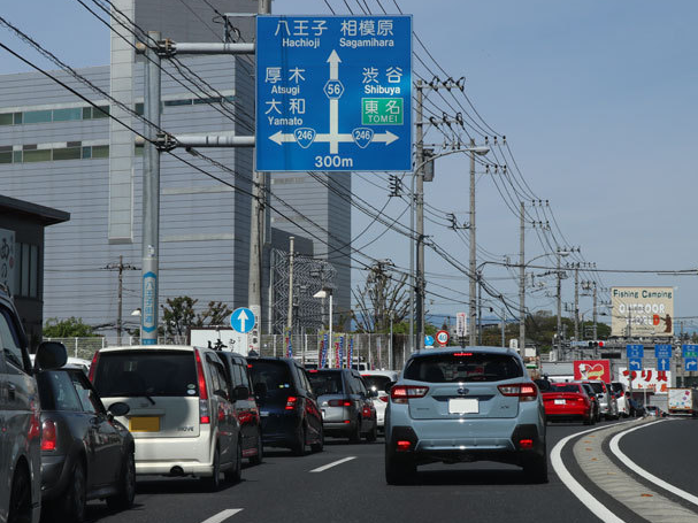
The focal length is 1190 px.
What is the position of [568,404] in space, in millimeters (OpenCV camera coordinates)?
(7775, 5048, 42100)

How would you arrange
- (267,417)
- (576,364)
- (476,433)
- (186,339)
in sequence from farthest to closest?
(576,364)
(186,339)
(267,417)
(476,433)

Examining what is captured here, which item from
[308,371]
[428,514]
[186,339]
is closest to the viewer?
[428,514]

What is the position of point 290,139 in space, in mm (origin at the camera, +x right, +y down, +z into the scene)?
(-1090, -2266, 22188)

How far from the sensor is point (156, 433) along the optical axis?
14139 millimetres

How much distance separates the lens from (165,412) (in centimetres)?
1418

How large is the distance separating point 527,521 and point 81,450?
4141mm

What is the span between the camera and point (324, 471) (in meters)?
17.3

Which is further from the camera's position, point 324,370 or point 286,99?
point 324,370

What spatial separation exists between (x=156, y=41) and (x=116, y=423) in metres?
11.8

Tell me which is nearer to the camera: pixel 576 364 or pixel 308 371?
pixel 308 371

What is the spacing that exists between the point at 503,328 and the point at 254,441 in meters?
59.6

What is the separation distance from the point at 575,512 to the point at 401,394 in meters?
3.65

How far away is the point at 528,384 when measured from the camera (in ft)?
47.9

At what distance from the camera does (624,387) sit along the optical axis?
79.1 metres

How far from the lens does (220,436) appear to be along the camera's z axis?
1471 cm

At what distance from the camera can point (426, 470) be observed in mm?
18119

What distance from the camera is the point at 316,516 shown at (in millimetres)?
11377

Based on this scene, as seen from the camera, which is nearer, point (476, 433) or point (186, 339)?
point (476, 433)

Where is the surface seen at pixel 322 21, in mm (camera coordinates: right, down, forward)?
(-492, -4472, 22184)

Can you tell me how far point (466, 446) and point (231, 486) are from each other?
10.1 ft

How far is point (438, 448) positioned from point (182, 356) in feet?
10.8

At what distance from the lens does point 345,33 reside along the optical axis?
22.2 meters
